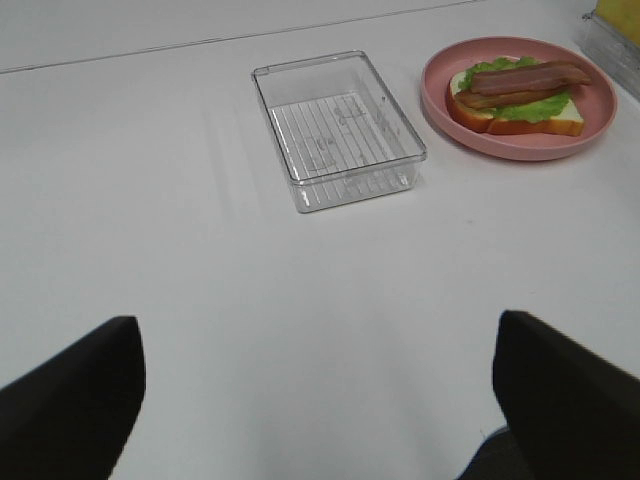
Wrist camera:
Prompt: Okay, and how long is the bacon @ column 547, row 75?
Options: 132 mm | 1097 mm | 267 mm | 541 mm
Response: 132 mm

